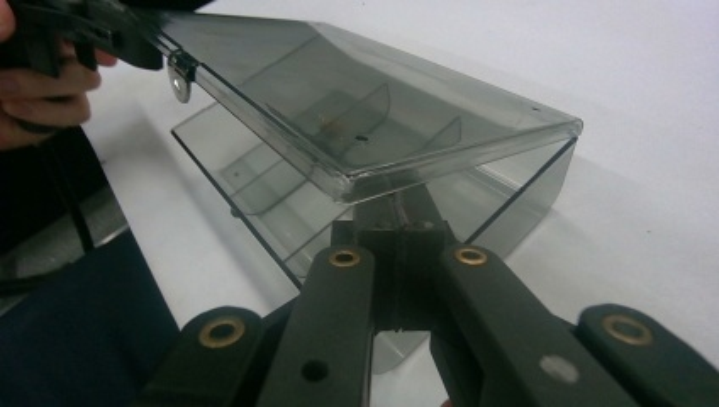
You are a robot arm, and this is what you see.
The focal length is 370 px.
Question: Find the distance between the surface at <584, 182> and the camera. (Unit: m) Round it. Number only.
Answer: 0.19

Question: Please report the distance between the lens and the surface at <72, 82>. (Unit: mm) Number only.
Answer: 243

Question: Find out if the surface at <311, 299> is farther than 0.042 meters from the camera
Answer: Yes

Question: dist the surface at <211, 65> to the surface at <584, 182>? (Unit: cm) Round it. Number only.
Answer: 18

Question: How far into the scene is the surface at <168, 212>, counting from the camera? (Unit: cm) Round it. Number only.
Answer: 24

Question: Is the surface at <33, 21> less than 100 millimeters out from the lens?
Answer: No

